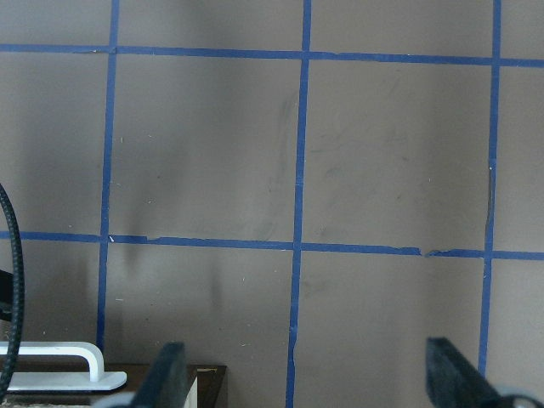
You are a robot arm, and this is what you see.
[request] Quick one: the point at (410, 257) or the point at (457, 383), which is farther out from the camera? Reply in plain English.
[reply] Between the point at (410, 257) and the point at (457, 383), the one that lies farther from the camera is the point at (410, 257).
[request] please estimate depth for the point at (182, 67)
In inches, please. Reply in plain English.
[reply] The range from the camera to the point at (182, 67) is 19.5 in.
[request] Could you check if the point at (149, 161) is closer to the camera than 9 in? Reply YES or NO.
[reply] NO
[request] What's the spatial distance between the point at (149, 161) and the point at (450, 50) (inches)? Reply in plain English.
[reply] Measured in 3D, the distance from the point at (149, 161) to the point at (450, 50) is 15.8 in.
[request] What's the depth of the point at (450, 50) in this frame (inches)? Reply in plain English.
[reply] The camera sees the point at (450, 50) at a depth of 19.3 in.
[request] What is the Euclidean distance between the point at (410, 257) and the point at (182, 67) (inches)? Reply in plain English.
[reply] Measured point to point, the point at (410, 257) and the point at (182, 67) are 14.6 in apart.
